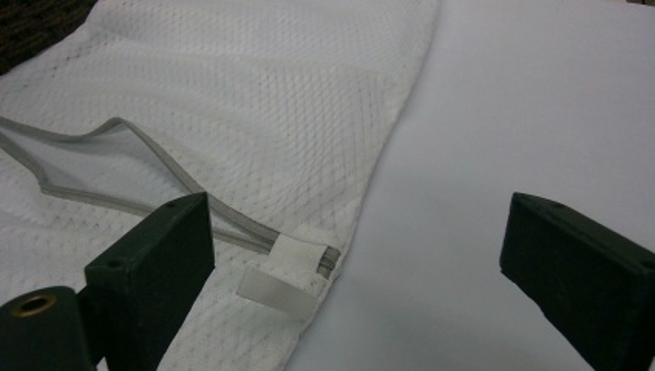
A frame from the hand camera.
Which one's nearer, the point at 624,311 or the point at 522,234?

The point at 624,311.

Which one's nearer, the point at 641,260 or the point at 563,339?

The point at 641,260.

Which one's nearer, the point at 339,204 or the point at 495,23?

The point at 339,204.

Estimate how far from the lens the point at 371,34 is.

10.8 inches.

